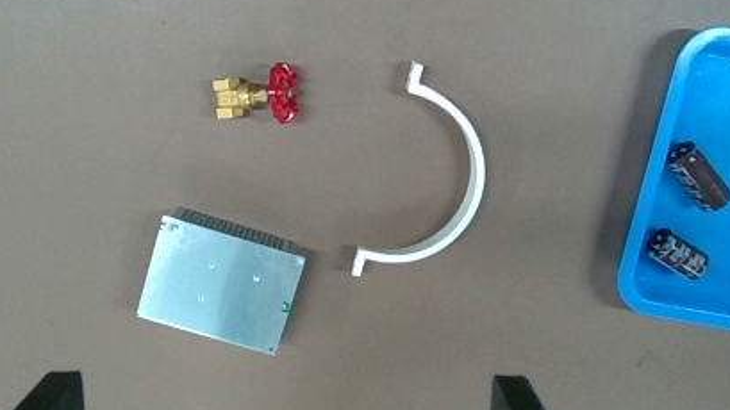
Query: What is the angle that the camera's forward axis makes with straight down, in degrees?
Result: 15
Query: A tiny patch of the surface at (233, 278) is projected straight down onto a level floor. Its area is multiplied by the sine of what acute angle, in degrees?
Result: 89
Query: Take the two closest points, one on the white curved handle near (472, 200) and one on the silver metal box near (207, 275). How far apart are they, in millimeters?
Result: 43
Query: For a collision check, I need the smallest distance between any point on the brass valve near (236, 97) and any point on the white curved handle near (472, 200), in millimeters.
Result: 89
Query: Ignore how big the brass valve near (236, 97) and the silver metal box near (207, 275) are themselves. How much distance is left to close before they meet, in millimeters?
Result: 88
